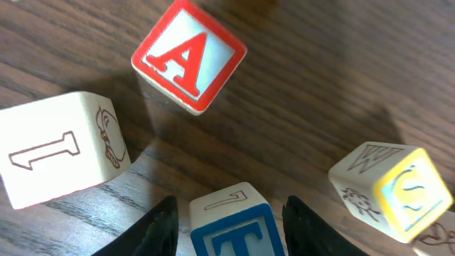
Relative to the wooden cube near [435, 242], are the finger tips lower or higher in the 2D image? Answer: higher
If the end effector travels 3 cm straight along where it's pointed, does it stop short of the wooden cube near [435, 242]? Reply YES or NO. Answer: NO
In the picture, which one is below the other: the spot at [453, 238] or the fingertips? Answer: the spot at [453, 238]
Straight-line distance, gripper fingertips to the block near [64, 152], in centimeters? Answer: 6.2
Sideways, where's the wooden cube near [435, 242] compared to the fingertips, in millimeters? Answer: 110 right
